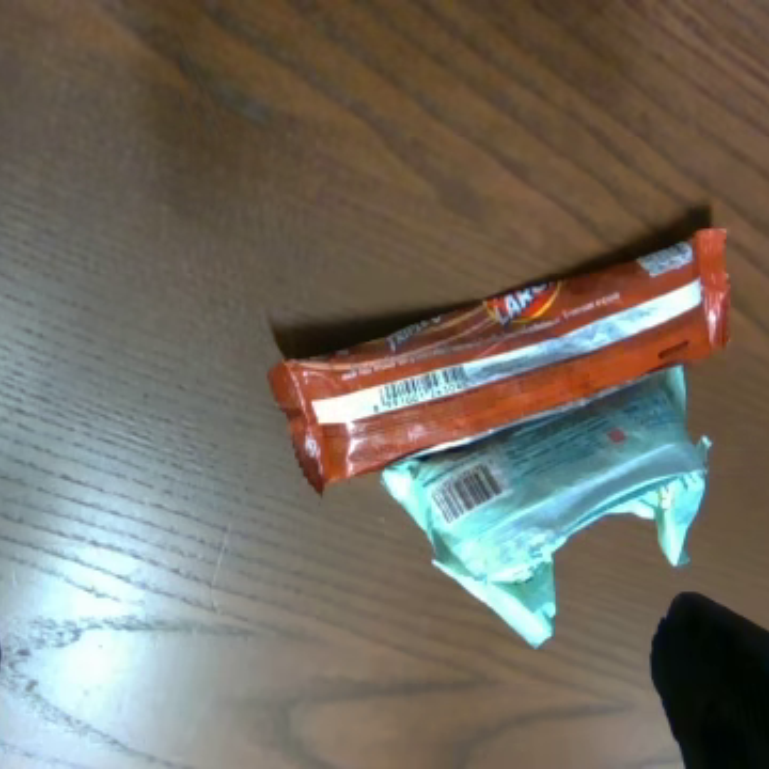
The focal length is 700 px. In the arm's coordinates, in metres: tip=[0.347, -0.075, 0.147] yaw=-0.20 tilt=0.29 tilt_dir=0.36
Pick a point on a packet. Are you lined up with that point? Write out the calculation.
Packet: pixel (503, 494)
Where the gripper would land: (207, 351)
Offset right in the picture ≈ 0.098 m
Offset up in the picture ≈ -0.047 m
Picture right, in the arm's axes = (cos(yaw), sin(yaw)) = (cos(-0.20), sin(-0.20)) = (0.980, -0.199)
Picture up, in the arm's axes = (-sin(yaw), cos(yaw)) = (0.199, 0.980)
Move = offset right · picture right + offset up · picture up = 0.098 · (0.980, -0.199) + (-0.047) · (0.199, 0.980) = (0.087, -0.066) m
New position = tip + move = (0.347, -0.075) + (0.087, -0.066) = (0.434, -0.141) m
Length of the move = √(0.087² + (-0.066)²) = 0.109 m
Lined up (within 0.02 m)? 0.109 ≥ 0.02, so no
